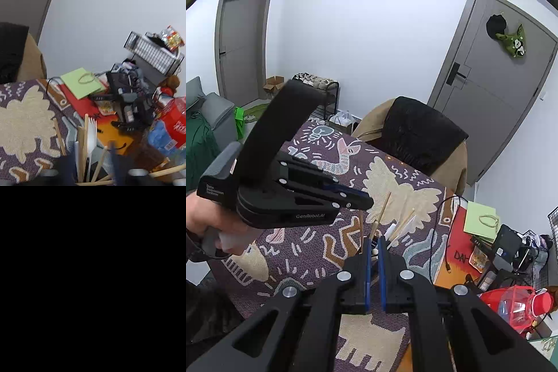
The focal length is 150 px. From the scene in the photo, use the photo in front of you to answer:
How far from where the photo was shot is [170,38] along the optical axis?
585 millimetres

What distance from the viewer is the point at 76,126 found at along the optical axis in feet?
1.41

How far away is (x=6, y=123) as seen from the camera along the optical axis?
1.106 ft

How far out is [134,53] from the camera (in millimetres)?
662

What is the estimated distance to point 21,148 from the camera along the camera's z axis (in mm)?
303

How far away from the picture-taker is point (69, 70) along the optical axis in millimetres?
1301

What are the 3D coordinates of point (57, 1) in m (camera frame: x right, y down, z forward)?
(-0.369, -0.976, 1.315)

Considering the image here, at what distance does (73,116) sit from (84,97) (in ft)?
0.44

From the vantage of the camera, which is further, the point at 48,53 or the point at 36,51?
the point at 48,53

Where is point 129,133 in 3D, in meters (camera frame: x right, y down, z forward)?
(0.130, 0.144, 0.504)

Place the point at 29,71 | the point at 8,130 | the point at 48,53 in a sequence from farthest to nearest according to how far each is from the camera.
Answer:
the point at 48,53, the point at 29,71, the point at 8,130

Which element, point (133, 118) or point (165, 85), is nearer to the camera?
point (133, 118)

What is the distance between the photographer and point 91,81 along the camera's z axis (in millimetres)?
610

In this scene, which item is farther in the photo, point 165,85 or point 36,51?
point 165,85

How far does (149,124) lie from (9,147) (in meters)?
0.41

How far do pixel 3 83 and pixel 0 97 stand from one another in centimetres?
9.1

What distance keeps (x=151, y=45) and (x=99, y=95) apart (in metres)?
0.34

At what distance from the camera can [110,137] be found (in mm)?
459

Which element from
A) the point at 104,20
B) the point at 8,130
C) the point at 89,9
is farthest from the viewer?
the point at 89,9

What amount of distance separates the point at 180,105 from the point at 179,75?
484 millimetres

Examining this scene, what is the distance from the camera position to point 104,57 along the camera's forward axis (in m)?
1.00

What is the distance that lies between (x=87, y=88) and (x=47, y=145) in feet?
0.99

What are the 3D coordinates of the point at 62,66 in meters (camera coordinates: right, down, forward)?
(-0.290, -0.259, 1.374)
